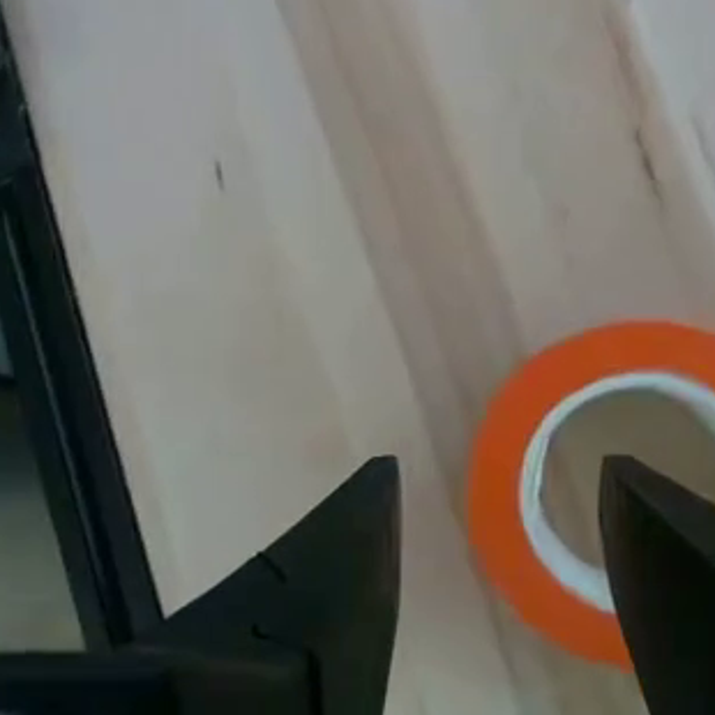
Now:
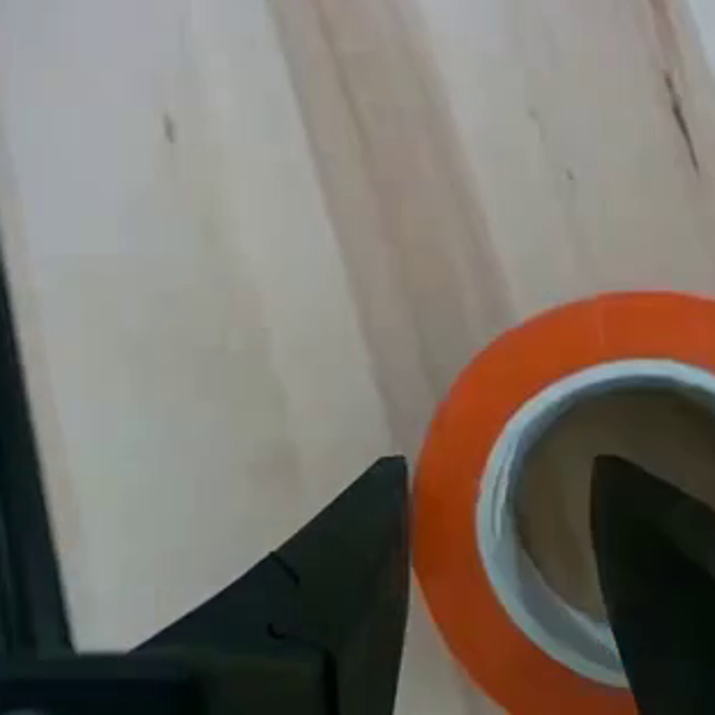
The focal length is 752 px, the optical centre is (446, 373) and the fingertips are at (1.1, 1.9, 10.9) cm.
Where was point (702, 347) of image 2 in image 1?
[681, 362]
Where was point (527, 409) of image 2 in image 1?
[548, 409]
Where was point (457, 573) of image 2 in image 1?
[503, 536]
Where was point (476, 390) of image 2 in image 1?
[515, 398]
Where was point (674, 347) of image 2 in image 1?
[661, 362]
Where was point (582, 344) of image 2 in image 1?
[594, 362]
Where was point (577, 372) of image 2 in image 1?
[585, 380]
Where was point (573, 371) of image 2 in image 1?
[582, 379]
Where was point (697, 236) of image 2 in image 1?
[667, 269]
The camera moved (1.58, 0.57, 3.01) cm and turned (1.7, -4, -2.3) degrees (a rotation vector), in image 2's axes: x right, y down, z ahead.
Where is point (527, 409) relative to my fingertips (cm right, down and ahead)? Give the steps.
Same point in image 1: (548, 409)
Lens distortion: small
Corrected for the turn = (548, 409) rotated by (-1.7, 4, 2.3) degrees = (600, 437)
Parallax in x = 600 - 527 = 73 px
Pixels from centre = 600 - 446 = 154 px
Depth = (focal length * move right - pixels from centre * move ahead) / parallax = (752 * 1.58 - 154 * 3.01) / 73 = (1188.16 - 463.54) / 73 = 724.62 / 73 = 9.9 cm
Right of the camera = (x - centre x) * depth / focal length = (527 - 446) * 9.9 / 752 = 1.1 cm
Down from the camera = (y - centre y) * depth / focal length = (409 - 373) * 9.9 / 752 = 0.5 cm
From the fingertips = (right, down, depth) - fingertips = (1.1, 0.5, 9.9) - (1.1, 1.9, 10.9) = (0.0, -1.4, -1.0) cm
Would closing now pinch that exact spot? maybe
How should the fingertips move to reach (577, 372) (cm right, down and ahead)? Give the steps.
Same point in image 1: (585, 380)
Lens distortion: small
Corrected for the turn = (585, 380) rotated by (-1.7, 4, 2.3) degrees = (639, 409)
Parallax in x = 639 - 577 = 62 px
Pixels from centre = 639 - 446 = 193 px
Depth = (focal length * move right - pixels from centre * move ahead) / parallax = (752 * 1.58 - 193 * 3.01) / 62 = (1188.16 - 580.93) / 62 = 607.23 / 62 = 9.8 cm
Right of the camera = (x - centre x) * depth / focal length = (577 - 446) * 9.8 / 752 = 1.7 cm
Down from the camera = (y - centre y) * depth / focal length = (372 - 373) * 9.8 / 752 = 0.0 cm
From the fingertips = (right, down, depth) - fingertips = (1.7, 0.0, 9.8) - (1.1, 1.9, 10.9) = (0.6, -1.9, -1.1) cm
Would closing now pinch that exact spot? no
